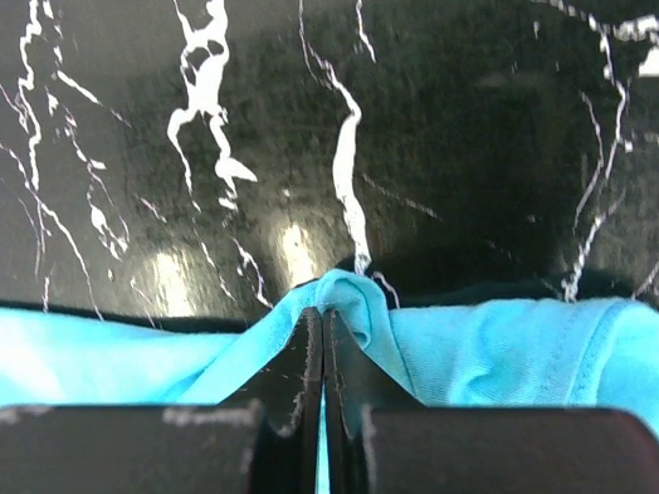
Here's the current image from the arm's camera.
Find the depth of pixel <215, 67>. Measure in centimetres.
14.8 cm
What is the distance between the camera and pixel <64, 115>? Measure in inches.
6.6 in
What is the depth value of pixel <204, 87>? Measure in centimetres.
15.1 cm
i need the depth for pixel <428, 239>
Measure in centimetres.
14.1 cm
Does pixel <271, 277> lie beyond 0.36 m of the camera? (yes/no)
no
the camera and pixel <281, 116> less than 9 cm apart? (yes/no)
no
